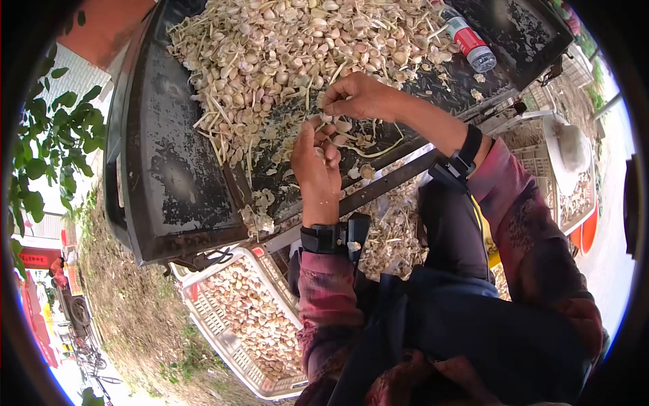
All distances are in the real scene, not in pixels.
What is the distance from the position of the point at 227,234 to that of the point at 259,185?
0.117m

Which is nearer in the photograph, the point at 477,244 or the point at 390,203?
the point at 477,244

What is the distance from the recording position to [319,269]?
285 mm

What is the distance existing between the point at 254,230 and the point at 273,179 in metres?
0.100

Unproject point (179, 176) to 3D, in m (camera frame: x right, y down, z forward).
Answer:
(-0.207, -0.043, 0.241)

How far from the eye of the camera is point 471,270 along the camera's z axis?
359mm

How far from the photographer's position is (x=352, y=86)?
0.244 m

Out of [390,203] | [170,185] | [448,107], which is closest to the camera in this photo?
[170,185]

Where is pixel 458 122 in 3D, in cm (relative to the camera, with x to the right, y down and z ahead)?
(17.2, -10.9, 21.1)

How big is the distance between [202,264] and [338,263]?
0.622ft

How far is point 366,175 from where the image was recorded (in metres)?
0.327

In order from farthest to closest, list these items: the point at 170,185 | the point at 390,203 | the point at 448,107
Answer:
the point at 390,203 → the point at 448,107 → the point at 170,185

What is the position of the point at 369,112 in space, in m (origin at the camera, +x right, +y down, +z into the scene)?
(0.056, -0.120, 0.241)

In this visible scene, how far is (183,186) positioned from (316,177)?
190 mm

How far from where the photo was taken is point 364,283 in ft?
1.351

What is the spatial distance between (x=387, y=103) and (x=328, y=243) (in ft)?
0.658

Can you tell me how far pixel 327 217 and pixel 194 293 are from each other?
0.625 metres

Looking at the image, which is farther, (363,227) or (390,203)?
(390,203)

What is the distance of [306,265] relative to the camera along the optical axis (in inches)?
11.51

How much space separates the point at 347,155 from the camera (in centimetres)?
34.0

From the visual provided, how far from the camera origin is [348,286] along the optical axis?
0.300 metres

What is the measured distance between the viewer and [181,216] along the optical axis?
223 mm
